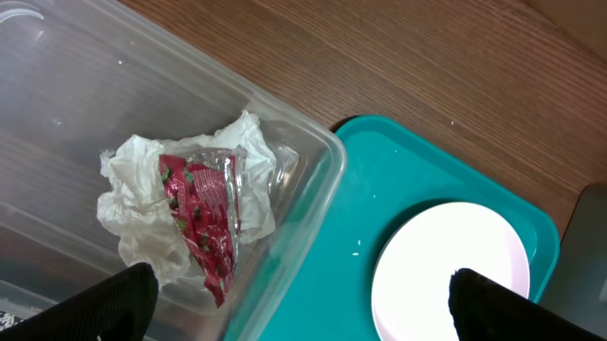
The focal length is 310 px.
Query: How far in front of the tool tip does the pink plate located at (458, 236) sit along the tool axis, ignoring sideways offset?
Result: 20 cm
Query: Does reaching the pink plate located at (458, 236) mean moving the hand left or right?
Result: right
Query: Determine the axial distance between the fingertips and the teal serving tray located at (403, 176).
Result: 22 cm
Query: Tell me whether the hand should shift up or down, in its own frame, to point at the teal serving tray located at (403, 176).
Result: down
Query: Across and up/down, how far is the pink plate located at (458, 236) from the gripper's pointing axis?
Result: right 17 cm; down 14 cm
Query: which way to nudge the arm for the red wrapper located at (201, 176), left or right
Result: left
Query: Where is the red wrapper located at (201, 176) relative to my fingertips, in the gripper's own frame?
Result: left 8 cm; down 4 cm; forward 14 cm
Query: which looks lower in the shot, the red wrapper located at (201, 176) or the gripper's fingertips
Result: the gripper's fingertips
